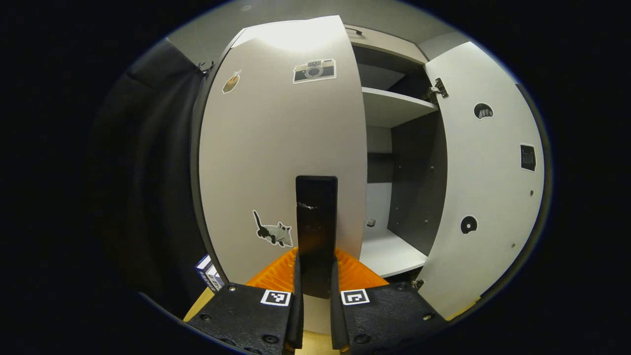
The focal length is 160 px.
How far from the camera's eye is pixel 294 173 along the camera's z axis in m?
0.135

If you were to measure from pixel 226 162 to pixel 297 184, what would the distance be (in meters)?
0.090

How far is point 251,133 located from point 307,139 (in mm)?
54

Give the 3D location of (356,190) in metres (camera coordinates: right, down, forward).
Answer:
(0.035, 0.010, 0.131)

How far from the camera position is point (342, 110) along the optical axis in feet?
0.414

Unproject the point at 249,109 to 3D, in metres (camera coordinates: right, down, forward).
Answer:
(-0.065, -0.078, 0.131)

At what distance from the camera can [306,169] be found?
0.134 m

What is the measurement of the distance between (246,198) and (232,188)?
0.019 metres

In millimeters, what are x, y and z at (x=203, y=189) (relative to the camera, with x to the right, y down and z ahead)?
(-125, 12, 145)

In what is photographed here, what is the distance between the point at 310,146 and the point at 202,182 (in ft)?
0.417

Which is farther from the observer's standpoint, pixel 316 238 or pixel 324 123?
pixel 324 123

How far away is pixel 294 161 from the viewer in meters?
0.134

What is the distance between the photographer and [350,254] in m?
0.139

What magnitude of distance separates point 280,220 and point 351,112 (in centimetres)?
13.0

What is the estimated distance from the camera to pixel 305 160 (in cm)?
13.3

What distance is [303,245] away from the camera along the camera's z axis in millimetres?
102

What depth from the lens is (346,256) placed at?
0.379 ft

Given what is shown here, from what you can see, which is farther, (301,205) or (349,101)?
(349,101)

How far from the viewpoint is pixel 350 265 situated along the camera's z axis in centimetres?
10.0

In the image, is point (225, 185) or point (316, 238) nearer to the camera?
point (316, 238)

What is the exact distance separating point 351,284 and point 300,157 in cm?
11.6
